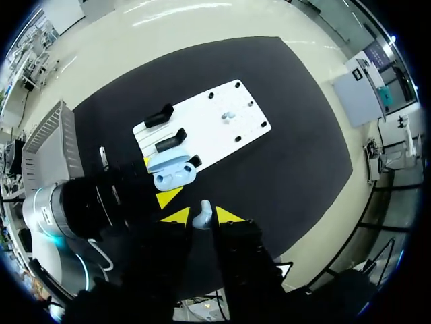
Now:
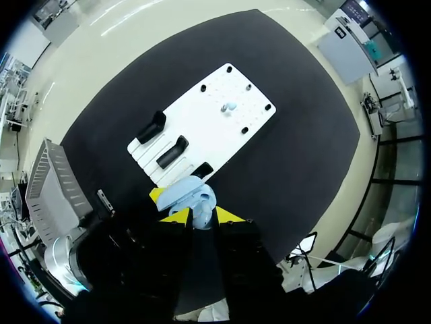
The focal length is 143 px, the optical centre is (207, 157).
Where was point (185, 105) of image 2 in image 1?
[192, 106]
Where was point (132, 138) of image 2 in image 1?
[139, 121]
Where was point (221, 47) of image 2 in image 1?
[236, 64]
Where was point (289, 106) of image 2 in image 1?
[285, 129]
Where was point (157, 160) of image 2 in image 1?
[155, 145]
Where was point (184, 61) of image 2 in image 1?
[201, 69]
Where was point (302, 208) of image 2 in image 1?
[280, 226]
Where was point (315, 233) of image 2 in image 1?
[291, 263]
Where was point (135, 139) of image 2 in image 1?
[142, 123]
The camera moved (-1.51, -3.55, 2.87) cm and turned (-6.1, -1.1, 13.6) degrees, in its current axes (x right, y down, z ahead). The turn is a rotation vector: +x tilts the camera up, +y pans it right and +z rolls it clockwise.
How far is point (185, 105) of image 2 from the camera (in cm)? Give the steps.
Same point in image 1: (192, 106)
Lens distortion: small
With the camera's turn undone = (192, 106) rotated by (6.1, 1.1, -13.6) degrees = (180, 93)
Parallax in y = 93 - 105 = -12 px
Pixels from centre = 93 - 157 = -64 px
Depth = (focal length * move down - pixels from centre * move ahead) / parallax = (143 * (-3.55) - (-64) * 2.87) / (-12) = (-507.65 - (-183.68)) / (-12) = -323.97 / (-12) = 27.0 cm
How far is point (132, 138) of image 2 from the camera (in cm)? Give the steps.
Same point in image 1: (139, 121)
Lens distortion: too large to triangulate
Estimated depth ≈ 26.5 cm
